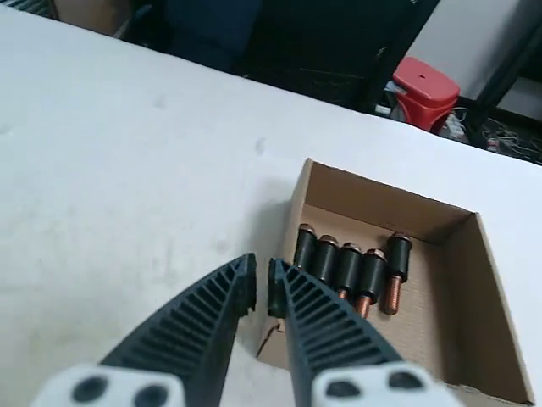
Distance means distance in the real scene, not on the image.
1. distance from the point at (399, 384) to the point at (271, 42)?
around 602 mm
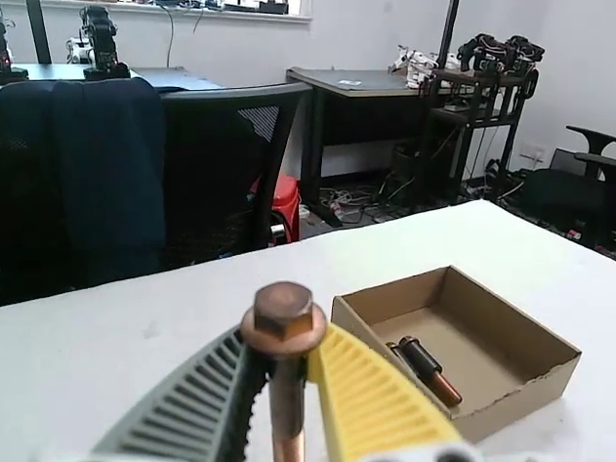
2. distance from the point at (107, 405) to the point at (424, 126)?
around 2141 mm
